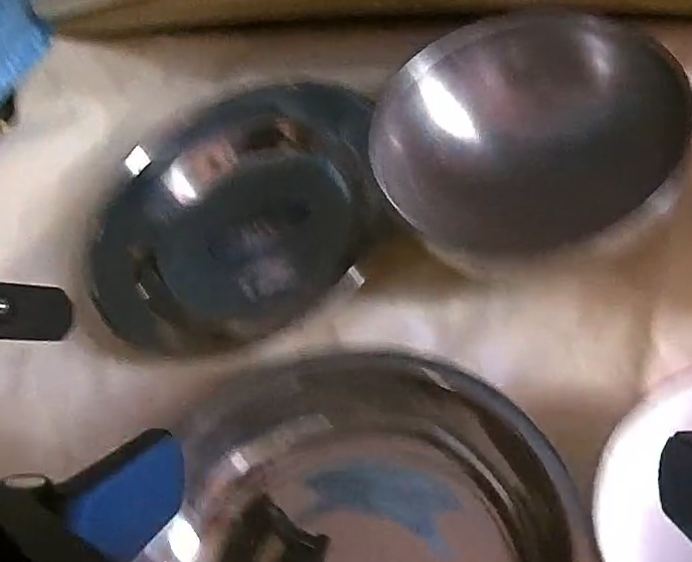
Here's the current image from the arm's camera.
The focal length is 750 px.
point column 382, row 299 depth from viewpoint = 0.299 m
camera depth of point column 560, row 254 = 0.232 m
sensor-to-point column 436, row 349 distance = 0.277 m
